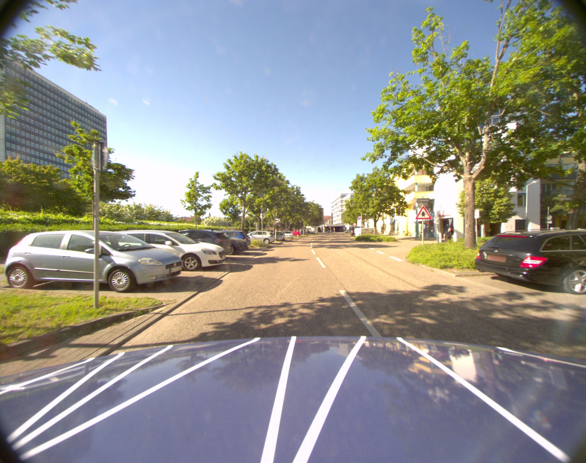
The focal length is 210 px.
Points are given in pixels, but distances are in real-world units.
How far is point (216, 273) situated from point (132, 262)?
3.22m

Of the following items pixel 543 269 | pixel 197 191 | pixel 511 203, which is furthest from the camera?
pixel 511 203

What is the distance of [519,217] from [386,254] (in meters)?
30.7

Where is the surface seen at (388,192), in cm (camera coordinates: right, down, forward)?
(1314, -573, 2866)

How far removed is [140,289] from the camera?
16.6ft

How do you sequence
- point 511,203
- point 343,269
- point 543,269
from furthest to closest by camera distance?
1. point 511,203
2. point 343,269
3. point 543,269

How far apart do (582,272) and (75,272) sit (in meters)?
11.8

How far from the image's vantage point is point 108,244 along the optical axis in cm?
609

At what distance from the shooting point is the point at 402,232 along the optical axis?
40.7 meters

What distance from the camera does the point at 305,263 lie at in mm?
9681

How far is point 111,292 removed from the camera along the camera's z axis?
4.96m

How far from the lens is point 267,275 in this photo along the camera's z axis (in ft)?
25.5

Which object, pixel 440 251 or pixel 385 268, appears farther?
pixel 440 251

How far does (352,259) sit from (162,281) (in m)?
8.57

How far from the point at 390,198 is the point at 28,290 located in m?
31.9

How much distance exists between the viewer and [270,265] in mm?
9887

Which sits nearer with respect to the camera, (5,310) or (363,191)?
(5,310)

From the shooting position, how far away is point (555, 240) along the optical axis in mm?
4792

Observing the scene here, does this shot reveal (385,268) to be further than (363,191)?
No

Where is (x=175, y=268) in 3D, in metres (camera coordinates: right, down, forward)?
(-3.42, 1.01, 5.94)

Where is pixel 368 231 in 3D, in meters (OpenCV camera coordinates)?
(11.73, -0.39, 32.35)

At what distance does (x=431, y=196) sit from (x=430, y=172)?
26562 millimetres

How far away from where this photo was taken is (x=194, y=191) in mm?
19093
